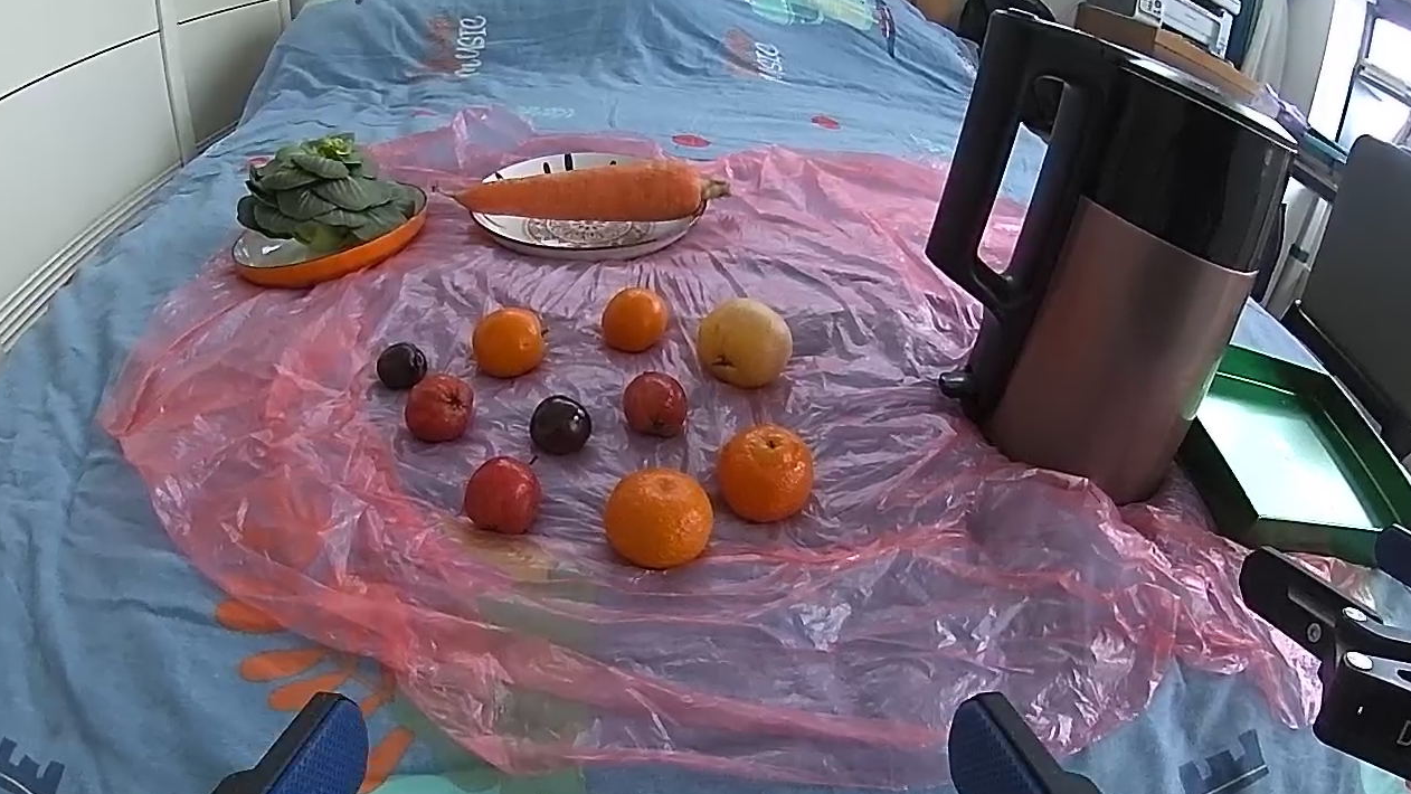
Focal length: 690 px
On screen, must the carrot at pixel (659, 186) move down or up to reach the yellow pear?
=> down
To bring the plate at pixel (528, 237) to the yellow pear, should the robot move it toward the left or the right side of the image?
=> right
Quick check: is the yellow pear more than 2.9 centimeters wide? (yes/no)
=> Yes
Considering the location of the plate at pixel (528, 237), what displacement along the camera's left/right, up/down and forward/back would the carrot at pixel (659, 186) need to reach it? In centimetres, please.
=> 9.7 left / 4.6 down / 1.0 back
